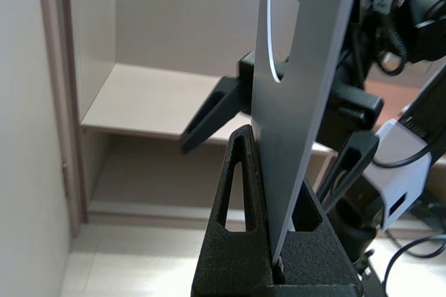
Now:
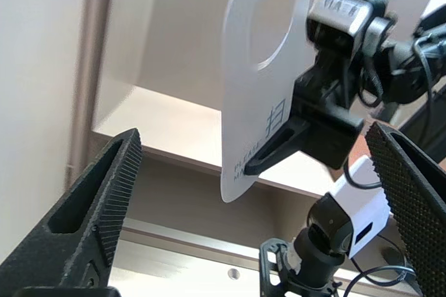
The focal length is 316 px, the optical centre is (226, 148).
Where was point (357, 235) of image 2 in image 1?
[390, 208]
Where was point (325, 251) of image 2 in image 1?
[356, 226]
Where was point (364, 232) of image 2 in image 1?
[398, 203]
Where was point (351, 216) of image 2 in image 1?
[382, 190]
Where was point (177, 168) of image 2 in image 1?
[174, 141]
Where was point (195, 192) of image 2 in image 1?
[197, 164]
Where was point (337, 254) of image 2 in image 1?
[370, 228]
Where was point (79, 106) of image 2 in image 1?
[59, 101]
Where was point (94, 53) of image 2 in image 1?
[61, 39]
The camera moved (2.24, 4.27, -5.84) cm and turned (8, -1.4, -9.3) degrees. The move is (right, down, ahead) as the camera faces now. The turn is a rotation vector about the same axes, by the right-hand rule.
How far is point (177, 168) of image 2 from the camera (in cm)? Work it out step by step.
Same point in image 1: (174, 141)
Lens distortion: small
Corrected for the turn = (174, 141) rotated by (-8, 1.4, 9.3) degrees = (180, 177)
Parallax in y = 177 − 168 = 9 px, too small to triangulate
Estimated depth ≈ 146.9 cm
